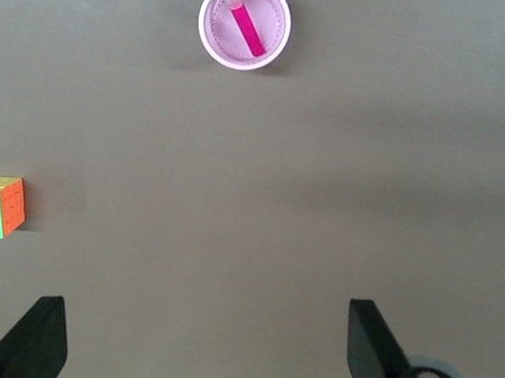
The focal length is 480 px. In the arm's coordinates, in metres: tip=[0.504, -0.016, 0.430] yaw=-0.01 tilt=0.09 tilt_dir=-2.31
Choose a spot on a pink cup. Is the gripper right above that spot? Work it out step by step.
Pink cup: pixel (264, 10)
Where the gripper would land: (248, 144)
Gap right in the image ~ 0.021 m
Gap up in the image ~ 0.155 m
Image right, in the arm's axes = (cos(yaw), sin(yaw)) = (cos(-0.01), sin(-0.01)) = (1.000, -0.010)
Image up, in the arm's axes = (-sin(yaw), cos(yaw)) = (0.010, 1.000)
Move = gap right * image right + gap up * image up = 0.021 * (1.000, -0.010) + 0.155 * (0.010, 1.000) = (0.023, 0.155) m
Target = tip + move = (0.504, -0.016) + (0.023, 0.155) = (0.527, 0.139) m
Length of the move = sqrt(0.023**2 + 0.155**2) = 0.157 m
Lined up (within 0.02 m)? 0.157 >= 0.02, so no
